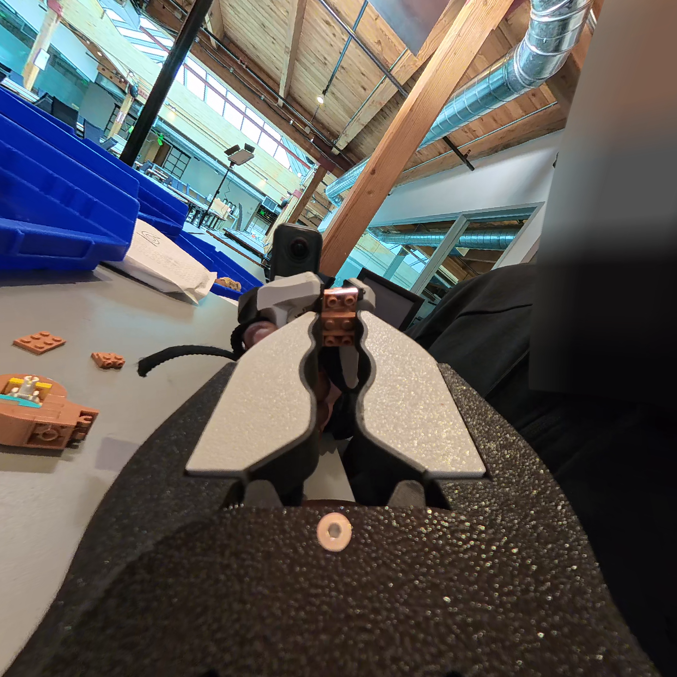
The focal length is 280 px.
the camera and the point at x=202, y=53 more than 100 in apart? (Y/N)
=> Y
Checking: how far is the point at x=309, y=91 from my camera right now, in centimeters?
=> 449.7 cm
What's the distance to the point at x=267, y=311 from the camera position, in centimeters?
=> 16.2 cm
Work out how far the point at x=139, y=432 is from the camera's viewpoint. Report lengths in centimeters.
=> 18.9 cm
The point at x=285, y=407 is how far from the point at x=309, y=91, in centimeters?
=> 593.1 cm
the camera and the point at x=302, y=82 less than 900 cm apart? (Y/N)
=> Y
